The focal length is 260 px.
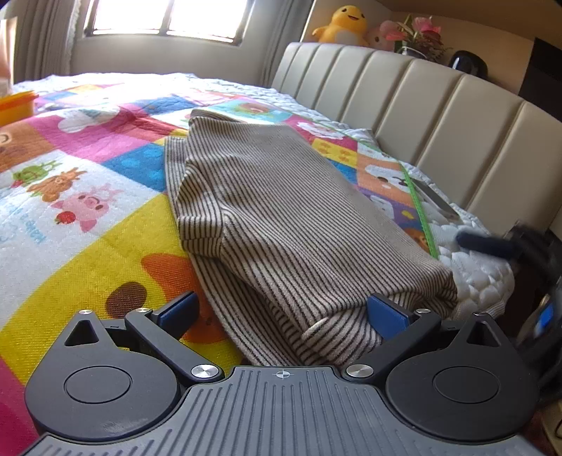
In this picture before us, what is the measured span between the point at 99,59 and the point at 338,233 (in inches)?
92.16

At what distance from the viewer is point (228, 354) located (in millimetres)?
129

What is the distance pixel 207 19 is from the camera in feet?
5.28

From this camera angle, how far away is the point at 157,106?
44.6 centimetres

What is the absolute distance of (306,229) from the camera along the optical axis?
0.18 meters

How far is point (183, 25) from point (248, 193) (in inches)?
91.00

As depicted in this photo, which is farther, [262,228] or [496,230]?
[496,230]

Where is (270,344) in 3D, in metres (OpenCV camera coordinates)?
(-0.005, 0.060, 0.131)

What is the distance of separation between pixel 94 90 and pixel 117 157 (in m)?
0.58

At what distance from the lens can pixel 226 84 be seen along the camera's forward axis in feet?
3.51

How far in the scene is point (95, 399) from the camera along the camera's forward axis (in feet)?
0.13

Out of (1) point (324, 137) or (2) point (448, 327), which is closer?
(2) point (448, 327)

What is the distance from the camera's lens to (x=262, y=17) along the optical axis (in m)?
1.66

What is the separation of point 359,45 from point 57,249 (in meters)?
1.59

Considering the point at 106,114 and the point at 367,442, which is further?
the point at 106,114

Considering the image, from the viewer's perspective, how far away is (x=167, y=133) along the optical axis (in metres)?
0.35

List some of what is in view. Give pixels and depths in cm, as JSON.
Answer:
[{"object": "padded beige headboard", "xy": [421, 105], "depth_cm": 58.1}, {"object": "colourful quilt", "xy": [87, 175], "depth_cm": 21.4}]

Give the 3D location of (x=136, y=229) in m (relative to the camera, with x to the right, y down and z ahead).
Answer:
(-0.111, -0.002, 0.182)
